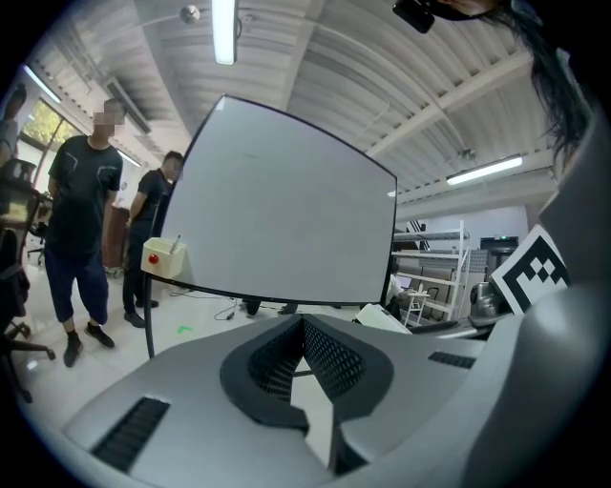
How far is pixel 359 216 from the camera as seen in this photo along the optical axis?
733 mm

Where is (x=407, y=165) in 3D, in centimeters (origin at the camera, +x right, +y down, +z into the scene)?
(215.2, -165.8, 245.8)

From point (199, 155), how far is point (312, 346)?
71.4 centimetres

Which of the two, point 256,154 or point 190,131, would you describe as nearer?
point 256,154

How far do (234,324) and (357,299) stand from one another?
1800 millimetres

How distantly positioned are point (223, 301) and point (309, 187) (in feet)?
8.342

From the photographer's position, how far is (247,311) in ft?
6.893

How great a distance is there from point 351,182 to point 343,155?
6.19 inches

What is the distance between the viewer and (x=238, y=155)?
1.680ft

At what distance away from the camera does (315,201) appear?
2.093 feet

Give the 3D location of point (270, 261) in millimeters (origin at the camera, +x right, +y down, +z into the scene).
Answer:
(-140, 74, 570)

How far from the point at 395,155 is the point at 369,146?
0.547m

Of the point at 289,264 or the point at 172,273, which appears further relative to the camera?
the point at 289,264

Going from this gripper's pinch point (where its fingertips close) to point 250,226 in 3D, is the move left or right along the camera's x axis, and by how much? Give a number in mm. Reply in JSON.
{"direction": "left", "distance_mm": 222}

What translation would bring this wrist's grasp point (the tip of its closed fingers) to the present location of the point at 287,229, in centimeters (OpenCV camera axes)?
(-8.1, -11.3, 48.4)

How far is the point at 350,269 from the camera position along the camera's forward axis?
713mm

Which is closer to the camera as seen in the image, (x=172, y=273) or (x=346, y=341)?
(x=346, y=341)

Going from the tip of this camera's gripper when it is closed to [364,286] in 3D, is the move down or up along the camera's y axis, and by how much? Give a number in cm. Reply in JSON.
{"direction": "down", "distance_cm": 18.7}

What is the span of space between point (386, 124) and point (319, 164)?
2191 millimetres

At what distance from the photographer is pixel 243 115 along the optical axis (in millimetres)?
506

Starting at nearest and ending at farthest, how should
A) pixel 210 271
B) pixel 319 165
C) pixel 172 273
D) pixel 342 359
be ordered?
1. pixel 342 359
2. pixel 172 273
3. pixel 210 271
4. pixel 319 165

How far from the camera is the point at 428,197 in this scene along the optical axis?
3.109 m

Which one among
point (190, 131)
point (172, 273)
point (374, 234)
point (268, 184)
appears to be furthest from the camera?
point (190, 131)

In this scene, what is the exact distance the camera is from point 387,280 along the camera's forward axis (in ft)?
2.698

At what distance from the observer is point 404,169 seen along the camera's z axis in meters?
2.614

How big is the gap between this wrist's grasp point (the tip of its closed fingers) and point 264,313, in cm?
258.0

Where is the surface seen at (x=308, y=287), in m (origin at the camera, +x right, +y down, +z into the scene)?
(0.015, 0.198, 0.630)
